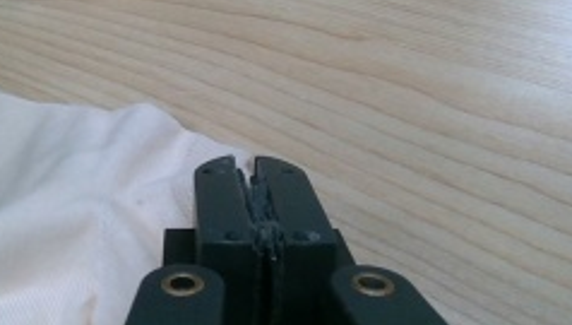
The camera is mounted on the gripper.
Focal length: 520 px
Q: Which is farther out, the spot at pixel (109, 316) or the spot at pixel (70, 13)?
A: the spot at pixel (70, 13)
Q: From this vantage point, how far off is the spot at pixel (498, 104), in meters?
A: 0.173 m
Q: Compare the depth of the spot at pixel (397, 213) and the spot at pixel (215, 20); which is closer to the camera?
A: the spot at pixel (397, 213)
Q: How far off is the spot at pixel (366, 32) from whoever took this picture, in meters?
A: 0.194 m
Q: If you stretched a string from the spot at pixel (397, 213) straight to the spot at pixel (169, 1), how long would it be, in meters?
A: 0.125 m
